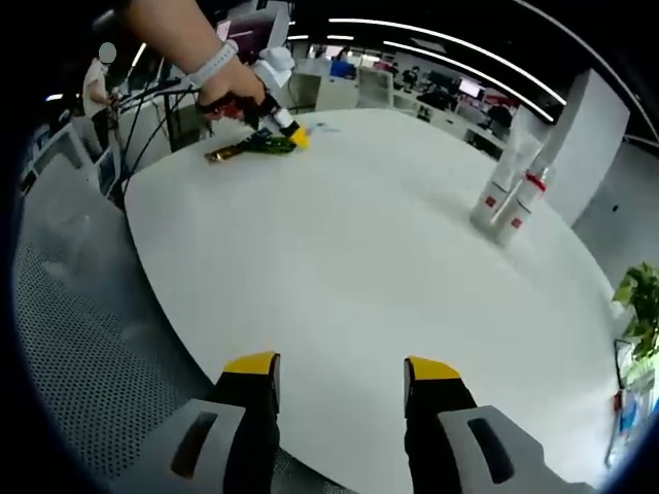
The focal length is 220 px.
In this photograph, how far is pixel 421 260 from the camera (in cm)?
23.2

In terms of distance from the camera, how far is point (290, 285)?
181 millimetres

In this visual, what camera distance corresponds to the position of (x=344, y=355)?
152 millimetres

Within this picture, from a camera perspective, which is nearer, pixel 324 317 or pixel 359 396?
pixel 359 396

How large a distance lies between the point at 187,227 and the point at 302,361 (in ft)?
0.610

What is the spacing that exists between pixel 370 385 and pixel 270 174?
0.935 ft

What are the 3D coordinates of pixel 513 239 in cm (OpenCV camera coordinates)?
(33.0, -3.6, 32.7)

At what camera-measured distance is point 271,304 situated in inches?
6.55

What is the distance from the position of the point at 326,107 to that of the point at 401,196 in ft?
8.918

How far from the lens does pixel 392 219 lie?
0.880 feet

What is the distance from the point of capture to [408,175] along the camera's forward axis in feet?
1.208

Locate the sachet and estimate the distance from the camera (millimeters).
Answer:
(250, 148), 325 millimeters

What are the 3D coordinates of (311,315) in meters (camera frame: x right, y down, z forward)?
(-0.025, 0.046, 0.167)

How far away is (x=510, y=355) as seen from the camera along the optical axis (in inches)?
6.70

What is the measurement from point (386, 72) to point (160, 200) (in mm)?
1844

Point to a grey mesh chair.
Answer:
(82, 309)

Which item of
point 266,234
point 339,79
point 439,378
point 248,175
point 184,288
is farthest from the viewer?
point 339,79

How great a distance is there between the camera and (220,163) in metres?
0.288

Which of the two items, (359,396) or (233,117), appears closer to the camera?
(359,396)
